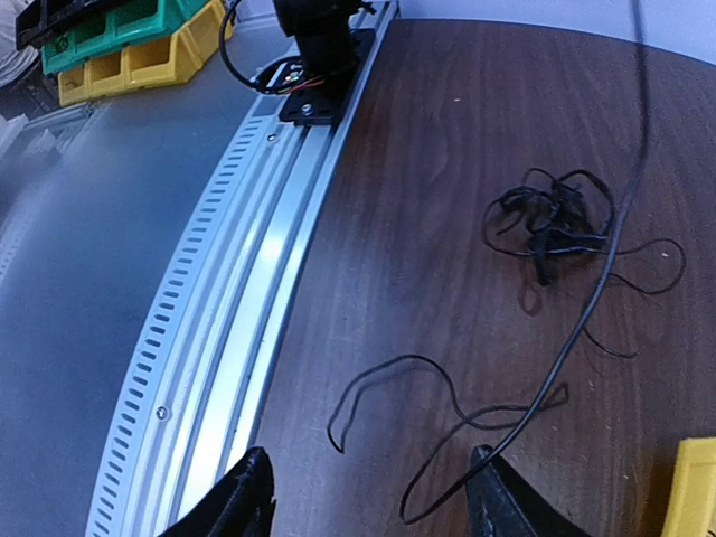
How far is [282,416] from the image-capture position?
235mm

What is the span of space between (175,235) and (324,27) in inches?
10.13

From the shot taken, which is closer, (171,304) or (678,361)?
(678,361)

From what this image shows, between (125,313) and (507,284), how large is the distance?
0.318m

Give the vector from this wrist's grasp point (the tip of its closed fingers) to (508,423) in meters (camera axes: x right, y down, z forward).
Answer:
(0.088, 0.042, 0.116)

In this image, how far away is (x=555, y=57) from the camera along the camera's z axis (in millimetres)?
373

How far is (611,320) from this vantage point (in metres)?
0.224

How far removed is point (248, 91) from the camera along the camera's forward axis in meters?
0.423

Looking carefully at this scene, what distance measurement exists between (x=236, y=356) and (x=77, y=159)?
1.485ft

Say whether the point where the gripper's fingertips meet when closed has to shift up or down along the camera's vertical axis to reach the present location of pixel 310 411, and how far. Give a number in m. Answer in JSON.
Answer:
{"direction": "down", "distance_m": 0.040}

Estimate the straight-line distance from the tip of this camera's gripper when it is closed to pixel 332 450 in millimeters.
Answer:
143

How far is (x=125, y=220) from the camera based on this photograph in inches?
13.90

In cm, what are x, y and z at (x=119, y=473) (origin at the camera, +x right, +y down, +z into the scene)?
(-19.2, 16.3, 22.4)

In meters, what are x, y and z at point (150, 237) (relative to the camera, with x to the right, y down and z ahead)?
(-0.209, -0.028, 0.333)

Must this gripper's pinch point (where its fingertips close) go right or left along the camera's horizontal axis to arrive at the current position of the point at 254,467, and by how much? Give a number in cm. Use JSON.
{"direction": "left", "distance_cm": 2.8}

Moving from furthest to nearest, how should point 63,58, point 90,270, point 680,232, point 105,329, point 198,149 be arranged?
point 63,58 → point 198,149 → point 90,270 → point 105,329 → point 680,232

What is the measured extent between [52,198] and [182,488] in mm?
461

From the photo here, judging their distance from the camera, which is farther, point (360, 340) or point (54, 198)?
point (54, 198)

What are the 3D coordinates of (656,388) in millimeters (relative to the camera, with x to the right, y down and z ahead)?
(198, 83, 194)

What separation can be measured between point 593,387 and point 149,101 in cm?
63.3

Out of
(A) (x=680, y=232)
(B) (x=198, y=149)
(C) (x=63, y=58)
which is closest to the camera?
(A) (x=680, y=232)

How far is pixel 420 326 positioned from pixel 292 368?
0.091 m

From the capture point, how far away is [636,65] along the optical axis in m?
0.353

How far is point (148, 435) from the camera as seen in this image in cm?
23.8

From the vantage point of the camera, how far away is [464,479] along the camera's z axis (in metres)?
0.197

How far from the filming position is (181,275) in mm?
303

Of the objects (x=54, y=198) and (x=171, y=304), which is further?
(x=54, y=198)
